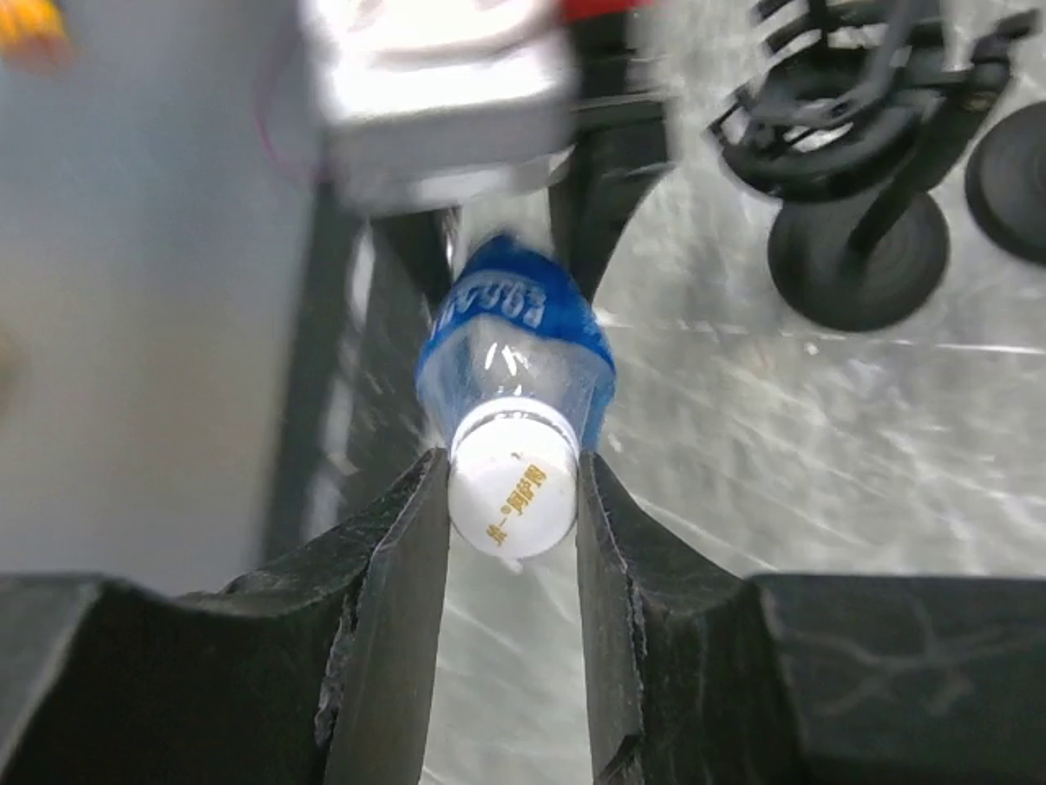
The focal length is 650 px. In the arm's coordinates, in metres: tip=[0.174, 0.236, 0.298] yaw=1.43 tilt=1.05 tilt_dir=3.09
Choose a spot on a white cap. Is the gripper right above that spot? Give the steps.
White cap: at (514, 499)
Spot straight below the gripper: (511, 468)
Error right in the image ~ 0.002 m
Error up in the image ~ -0.008 m
Image right, in the arm's axes = (cos(yaw), sin(yaw)) = (cos(1.43), sin(1.43)) = (0.140, 0.990)
Image up, in the arm's axes = (-sin(yaw), cos(yaw)) = (-0.990, 0.140)
Move = error right * image right + error up * image up = 0.002 * (0.140, 0.990) + (-0.008) * (-0.990, 0.140) = (0.008, 0.001) m
New position = tip + move = (0.174, 0.236) + (0.008, 0.001) = (0.182, 0.237) m
Distance to move = sqrt(0.008**2 + 0.001**2) = 0.008 m
Lined up (within 0.02 m)? 0.008 < 0.02, so yes
